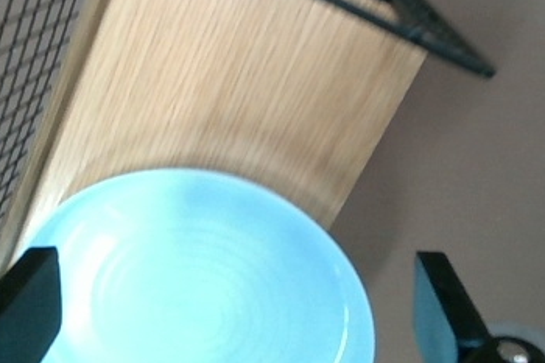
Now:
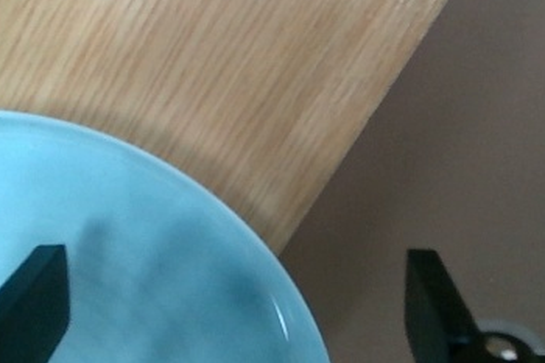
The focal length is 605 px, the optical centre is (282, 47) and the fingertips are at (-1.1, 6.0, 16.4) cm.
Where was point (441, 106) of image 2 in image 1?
[445, 96]
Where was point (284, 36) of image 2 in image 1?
[318, 109]
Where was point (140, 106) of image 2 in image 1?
[242, 151]
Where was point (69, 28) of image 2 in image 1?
[197, 113]
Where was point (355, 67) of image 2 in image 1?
[362, 122]
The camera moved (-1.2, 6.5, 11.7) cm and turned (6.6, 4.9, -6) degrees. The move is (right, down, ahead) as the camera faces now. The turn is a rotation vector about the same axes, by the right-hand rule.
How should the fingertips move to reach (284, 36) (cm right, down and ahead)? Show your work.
In image 1: (318, 109)
Lens distortion: small
With the camera's turn undone = (318, 109) rotated by (-6.6, -4.9, 6) degrees = (256, 181)
Parallax in y = 181 - 36 = 145 px
Pixels from centre = 181 - 47 = 134 px
Depth = (focal length * move down - pixels from centre * move ahead) / parallax = (605 * 6.5 - 134 * 11.7) / 145 = (3932.5 - 1567.8) / 145 = 2364.7 / 145 = 16.3 cm
Right of the camera = (x - centre x) * depth / focal length = (284 - 282) * 16.3 / 605 = 0.1 cm
Down from the camera = (y - centre y) * depth / focal length = (36 - 47) * 16.3 / 605 = -0.3 cm
From the fingertips = (right, down, depth) - fingertips = (0.1, -0.3, 16.3) - (-1.1, 6.0, 16.4) = (1.2, -6.3, -0.1) cm
If I closed now, would that point be between the fingertips? no
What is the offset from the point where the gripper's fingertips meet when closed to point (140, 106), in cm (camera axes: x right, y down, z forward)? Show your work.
In image 1: (242, 151)
Lens distortion: small
With the camera's turn undone = (242, 151) rotated by (-6.6, -4.9, 6) degrees = (173, 218)
Parallax in y = 218 - 106 = 112 px
Pixels from centre = 218 - 47 = 171 px
Depth = (focal length * move down - pixels from centre * move ahead) / parallax = (605 * 6.5 - 171 * 11.7) / 112 = (3932.5 - 2000.7) / 112 = 1931.8 / 112 = 17.2 cm
Right of the camera = (x - centre x) * depth / focal length = (140 - 282) * 17.2 / 605 = -4.0 cm
Down from the camera = (y - centre y) * depth / focal length = (106 - 47) * 17.2 / 605 = 1.7 cm
From the fingertips = (right, down, depth) - fingertips = (-4.0, 1.7, 17.2) - (-1.1, 6.0, 16.4) = (-2.9, -4.3, 0.8) cm
If I closed now, would that point be between the fingertips? no
